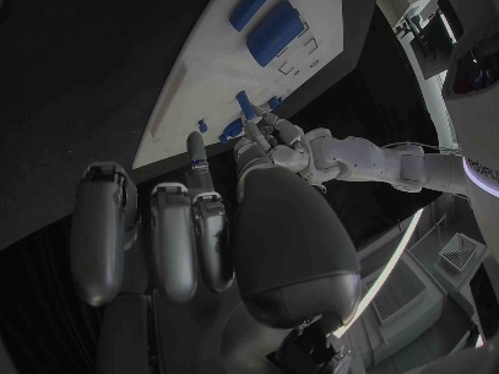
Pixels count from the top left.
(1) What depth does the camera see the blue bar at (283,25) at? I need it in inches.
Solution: Roughly 5.2 inches.
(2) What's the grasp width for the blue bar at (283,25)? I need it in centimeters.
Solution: Around 3.1 centimeters across.
